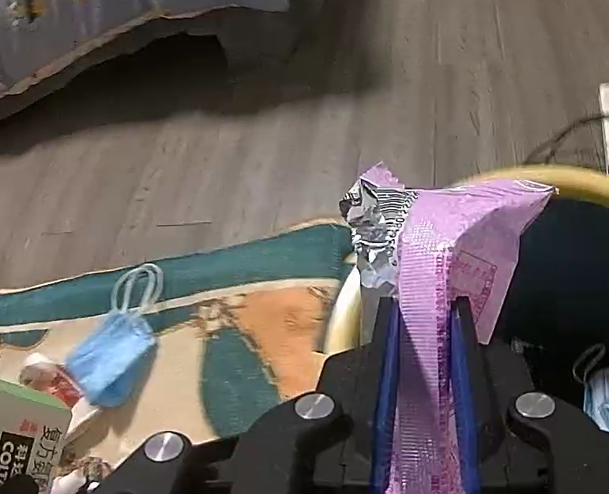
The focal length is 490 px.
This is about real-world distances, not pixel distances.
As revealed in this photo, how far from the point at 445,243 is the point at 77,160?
1.12 meters

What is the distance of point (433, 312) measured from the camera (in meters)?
0.11

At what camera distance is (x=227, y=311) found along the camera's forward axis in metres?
0.36

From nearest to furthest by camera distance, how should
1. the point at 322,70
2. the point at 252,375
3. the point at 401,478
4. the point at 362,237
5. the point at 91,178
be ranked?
the point at 401,478 → the point at 362,237 → the point at 252,375 → the point at 322,70 → the point at 91,178

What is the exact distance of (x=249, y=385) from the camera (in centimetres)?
33.0

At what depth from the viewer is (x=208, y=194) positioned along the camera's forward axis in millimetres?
815

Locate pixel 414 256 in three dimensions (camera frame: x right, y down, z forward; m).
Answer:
(0.026, 0.002, 0.115)

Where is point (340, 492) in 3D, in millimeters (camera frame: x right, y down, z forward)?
(4, 38, 68)

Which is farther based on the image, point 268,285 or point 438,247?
point 268,285

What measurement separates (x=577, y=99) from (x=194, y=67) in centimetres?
83.2

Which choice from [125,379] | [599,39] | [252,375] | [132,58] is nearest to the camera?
[252,375]

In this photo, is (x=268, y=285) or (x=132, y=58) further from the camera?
(x=132, y=58)

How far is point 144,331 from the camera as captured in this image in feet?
1.27

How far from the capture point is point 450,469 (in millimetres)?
105

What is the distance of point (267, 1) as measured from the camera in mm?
759

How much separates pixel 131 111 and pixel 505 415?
114.1 cm

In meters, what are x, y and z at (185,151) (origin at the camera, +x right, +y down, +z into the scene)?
(-0.234, -0.175, 0.905)

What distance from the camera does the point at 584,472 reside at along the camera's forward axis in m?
0.06

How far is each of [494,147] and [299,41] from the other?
523 millimetres

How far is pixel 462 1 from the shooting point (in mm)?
871

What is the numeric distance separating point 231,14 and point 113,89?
0.49 m

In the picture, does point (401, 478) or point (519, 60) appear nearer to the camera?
point (401, 478)

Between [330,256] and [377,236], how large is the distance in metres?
0.23
